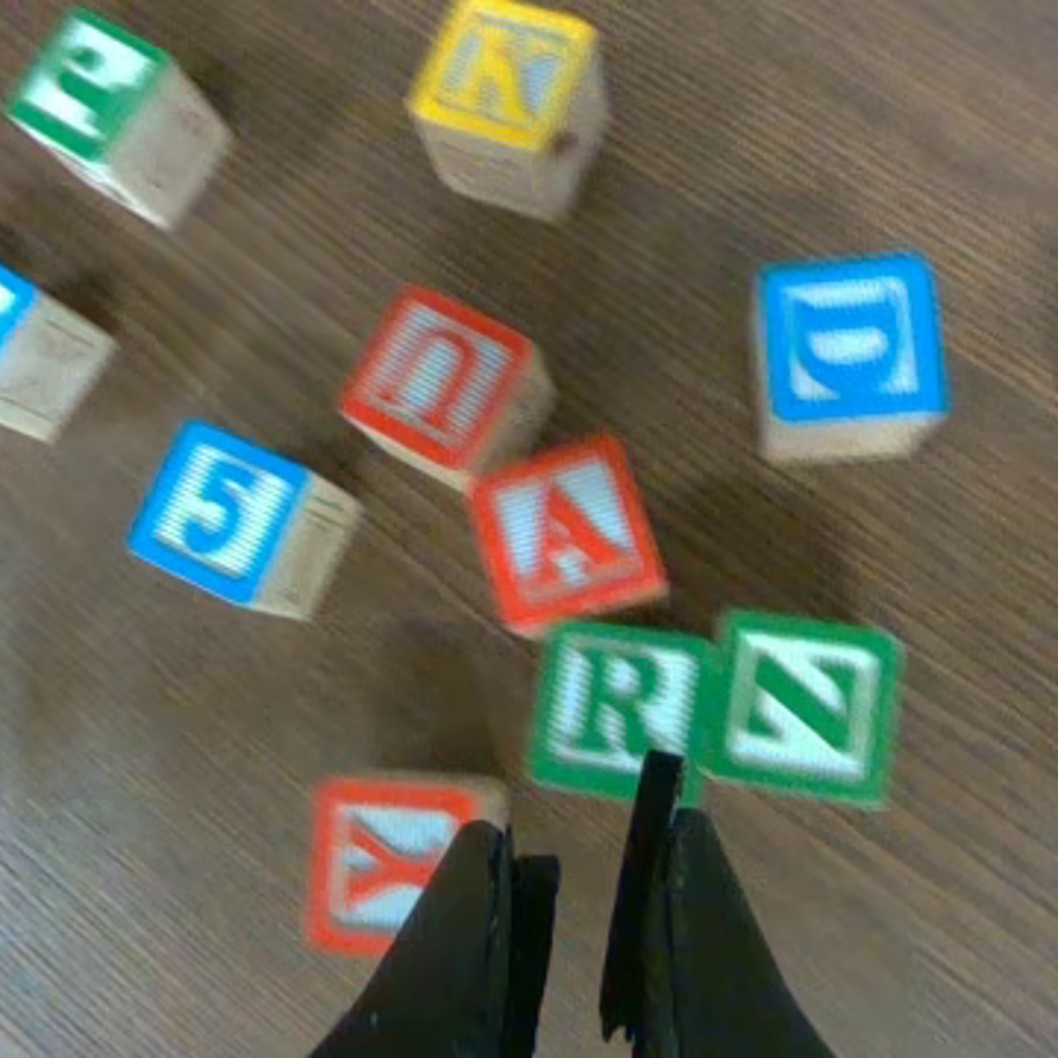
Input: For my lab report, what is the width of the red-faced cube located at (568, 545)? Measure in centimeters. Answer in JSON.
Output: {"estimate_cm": 3.0}
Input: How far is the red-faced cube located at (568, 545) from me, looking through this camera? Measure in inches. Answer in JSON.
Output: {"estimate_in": 6.9}
